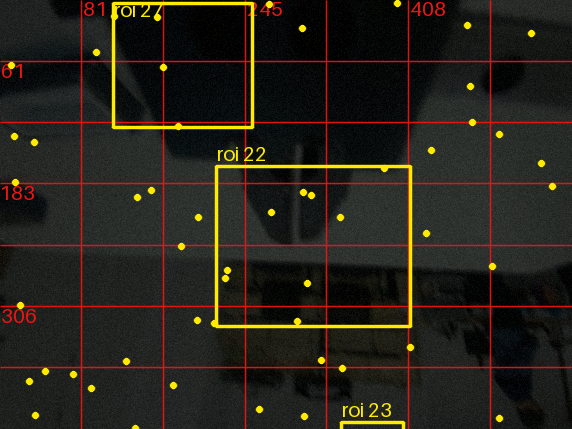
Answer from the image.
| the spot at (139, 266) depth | 10 ft |
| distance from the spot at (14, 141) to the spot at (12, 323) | 10 ft |
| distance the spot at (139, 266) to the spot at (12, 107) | 11 ft |
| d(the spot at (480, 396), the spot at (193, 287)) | 13 ft |
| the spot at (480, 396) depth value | 11 ft |
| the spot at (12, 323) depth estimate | 7 ft |
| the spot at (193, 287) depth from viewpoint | 10 ft |
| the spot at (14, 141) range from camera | 1 ft |
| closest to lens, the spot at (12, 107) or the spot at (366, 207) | The spot at (12, 107) |
